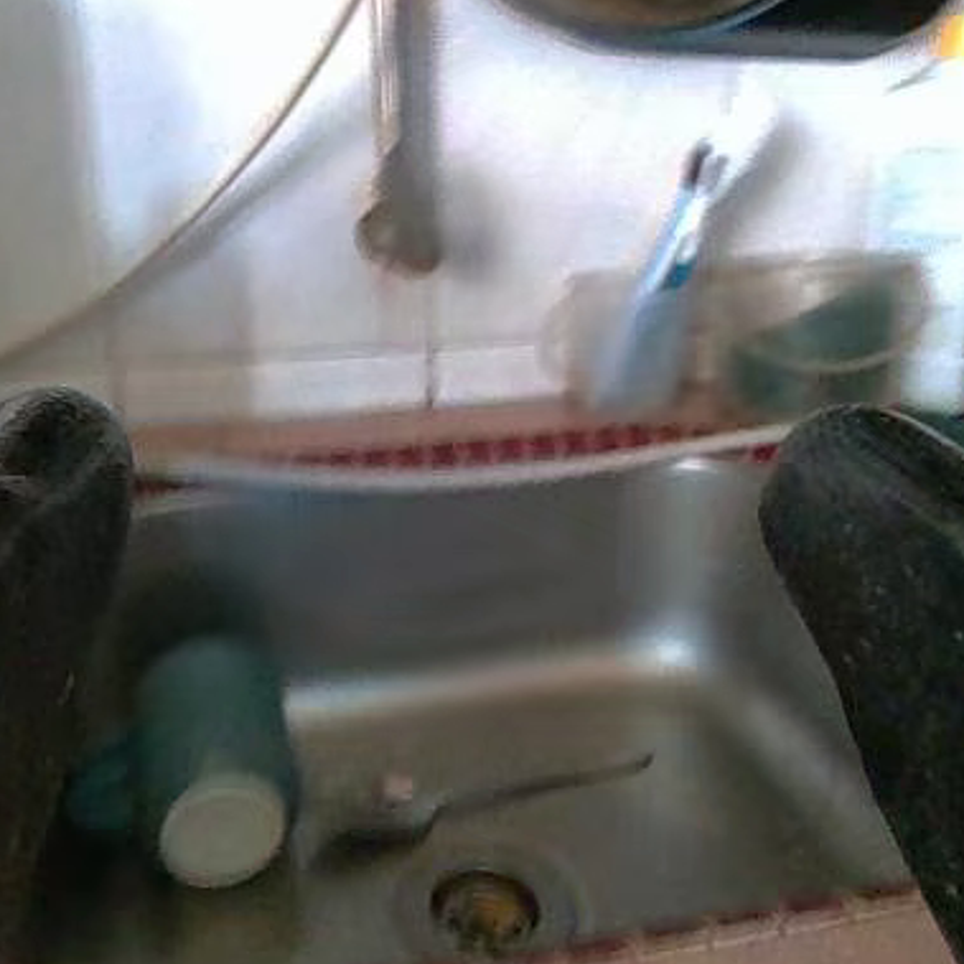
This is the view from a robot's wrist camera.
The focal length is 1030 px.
How wide must the gripper open to fit around the teal cup? Tell me briefly. -> 0.074 metres
What is the longest measurement of the teal cup? Tell me briefly. -> close to 0.118 metres
In this picture, how far from the camera is the spoon? Tell me briefly. -> Close to 0.533 metres.
